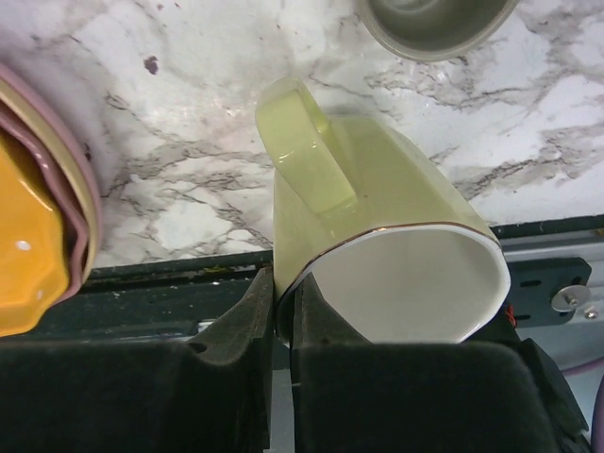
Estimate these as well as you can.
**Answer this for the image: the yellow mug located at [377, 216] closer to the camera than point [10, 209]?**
yes

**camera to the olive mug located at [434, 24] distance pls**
The olive mug located at [434, 24] appears at a camera distance of 17.4 cm.

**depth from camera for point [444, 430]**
The photo places point [444, 430] at a depth of 2.9 cm.

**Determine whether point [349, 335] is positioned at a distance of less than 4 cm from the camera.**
no

